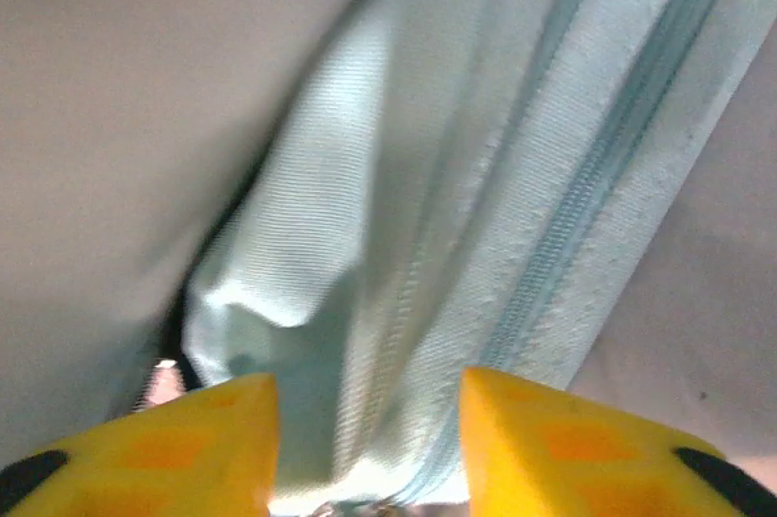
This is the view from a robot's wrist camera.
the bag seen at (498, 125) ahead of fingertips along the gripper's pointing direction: 29 millimetres
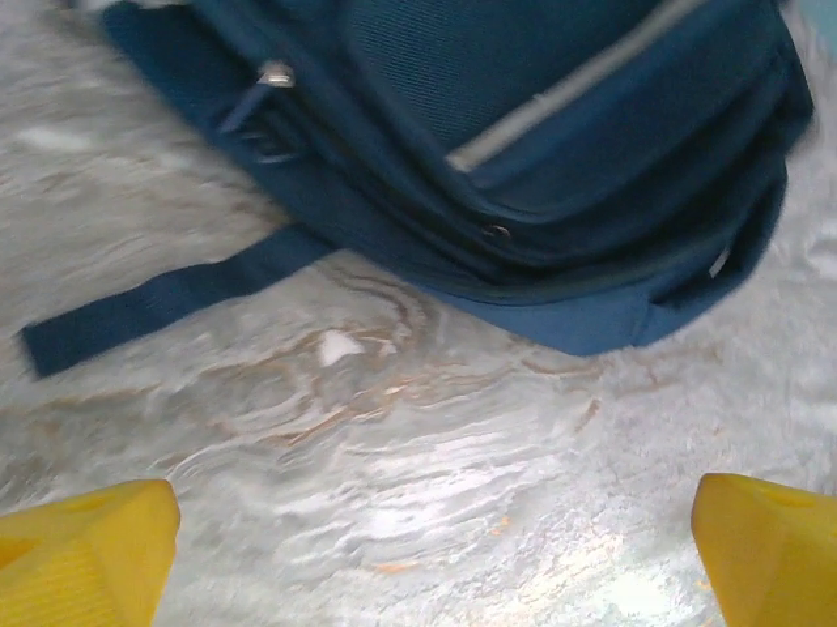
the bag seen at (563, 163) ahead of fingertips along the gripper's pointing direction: 191 millimetres
